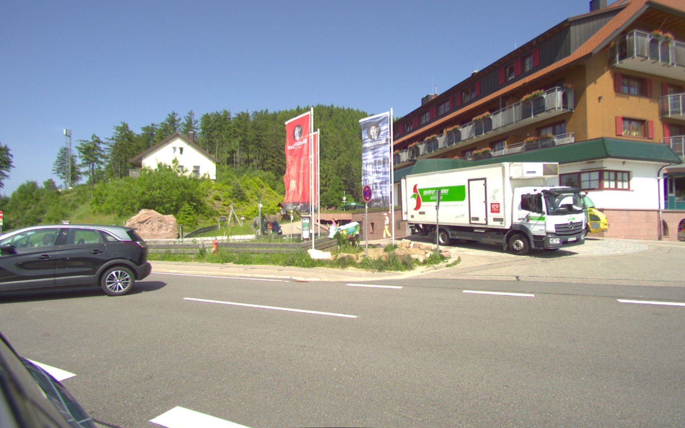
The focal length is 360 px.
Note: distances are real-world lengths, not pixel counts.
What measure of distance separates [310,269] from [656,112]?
28329 mm

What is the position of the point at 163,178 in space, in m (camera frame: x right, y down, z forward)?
(-16.12, -3.13, 32.99)

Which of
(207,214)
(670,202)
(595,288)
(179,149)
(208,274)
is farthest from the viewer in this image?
(179,149)

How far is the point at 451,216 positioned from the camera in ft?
56.0

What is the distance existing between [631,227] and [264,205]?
39.2 meters

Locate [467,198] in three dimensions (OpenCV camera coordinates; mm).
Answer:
(5885, -619, 16133)

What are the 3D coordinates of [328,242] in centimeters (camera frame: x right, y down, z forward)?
(-36, 127, 1560)

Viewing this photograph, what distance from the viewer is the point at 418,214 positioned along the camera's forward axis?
19172mm

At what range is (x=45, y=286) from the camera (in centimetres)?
736

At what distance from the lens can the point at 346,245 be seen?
14721mm

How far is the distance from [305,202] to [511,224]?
8.42 m

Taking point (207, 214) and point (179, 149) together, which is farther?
point (179, 149)

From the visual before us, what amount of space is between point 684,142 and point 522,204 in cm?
2243

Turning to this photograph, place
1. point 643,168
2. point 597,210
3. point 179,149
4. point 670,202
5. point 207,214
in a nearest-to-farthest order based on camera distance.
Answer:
point 597,210, point 643,168, point 670,202, point 207,214, point 179,149

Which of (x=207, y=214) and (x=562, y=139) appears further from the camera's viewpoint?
(x=207, y=214)

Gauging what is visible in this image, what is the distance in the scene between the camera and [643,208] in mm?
22633

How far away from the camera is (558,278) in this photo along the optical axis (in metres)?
9.44

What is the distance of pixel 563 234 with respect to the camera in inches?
519

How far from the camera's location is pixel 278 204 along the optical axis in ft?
183

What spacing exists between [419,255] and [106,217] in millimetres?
35562

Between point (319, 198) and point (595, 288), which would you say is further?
point (319, 198)

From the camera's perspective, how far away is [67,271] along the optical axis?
24.6ft

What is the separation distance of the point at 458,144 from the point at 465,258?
22.9 m
